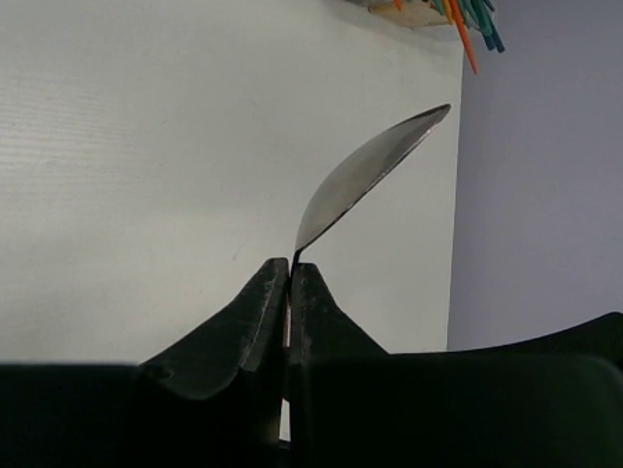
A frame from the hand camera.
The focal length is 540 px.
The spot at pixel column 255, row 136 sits 15.2 inches from the camera.
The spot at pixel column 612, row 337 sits 6.4 inches from the camera.
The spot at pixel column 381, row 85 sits 20.2 inches from the camera.
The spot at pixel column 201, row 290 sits 14.3 inches from the camera.
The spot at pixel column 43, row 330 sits 11.0 inches from the camera.
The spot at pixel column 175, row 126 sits 12.9 inches from the camera.
